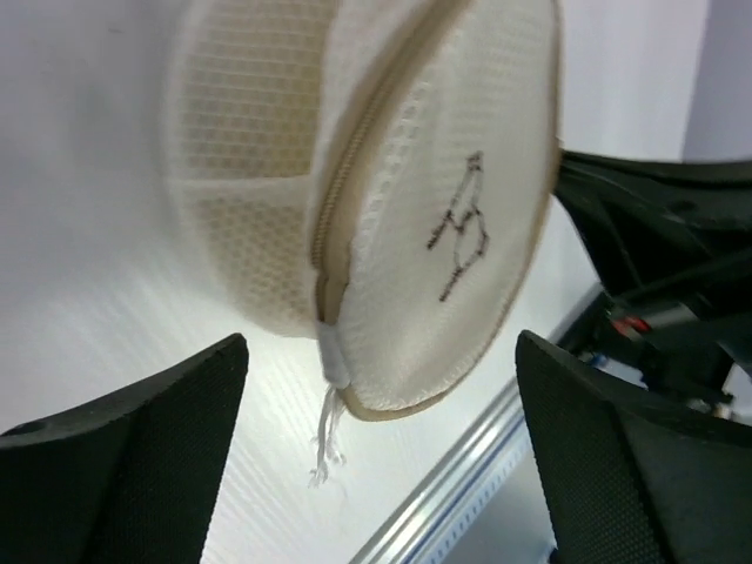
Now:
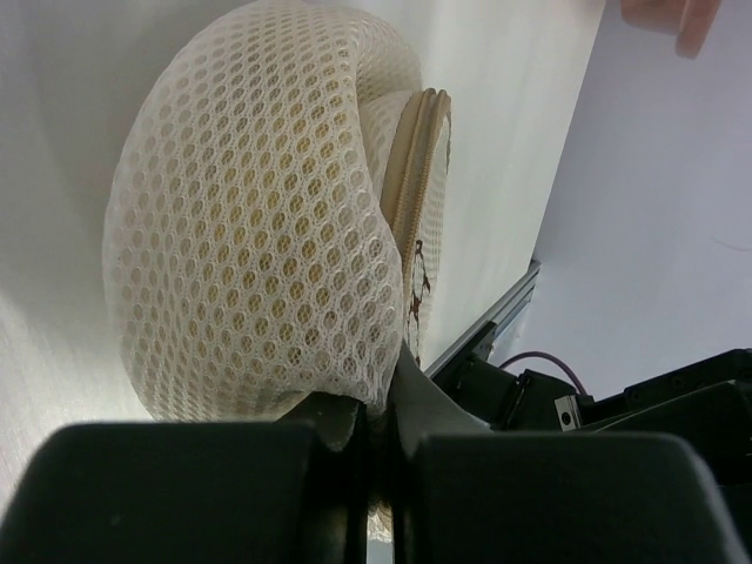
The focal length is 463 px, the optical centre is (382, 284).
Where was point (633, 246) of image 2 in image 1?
out of view
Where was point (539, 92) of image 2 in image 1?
[645, 18]
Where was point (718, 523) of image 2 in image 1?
on the gripper
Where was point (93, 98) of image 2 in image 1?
[225, 270]
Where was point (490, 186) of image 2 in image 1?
[595, 143]
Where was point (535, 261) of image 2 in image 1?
hidden
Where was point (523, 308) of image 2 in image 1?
hidden
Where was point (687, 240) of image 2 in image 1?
out of view
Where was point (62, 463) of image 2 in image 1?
on the gripper
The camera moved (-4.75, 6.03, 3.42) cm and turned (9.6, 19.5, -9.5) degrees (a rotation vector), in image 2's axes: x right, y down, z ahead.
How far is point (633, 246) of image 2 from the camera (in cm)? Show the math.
In image 1: out of view, so can't triangulate
Estimated depth: about 67.6 cm
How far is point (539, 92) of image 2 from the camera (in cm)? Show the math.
In image 1: (645, 18)
Lens distortion: small
Without the rotation = (645, 18) rotated by (-9.6, -19.5, 9.5) degrees = (481, 164)
Shift in y = 164 - 92 = 72 px
Pixels from centre = 164 - 284 = -120 px
Depth = (focal length * move down - pixels from centre * move ahead) / shift = (463 * 6.03 - (-120) * 3.42) / 72 = (2791.89 - (-410.4)) / 72 = 3202.29 / 72 = 44.5 cm
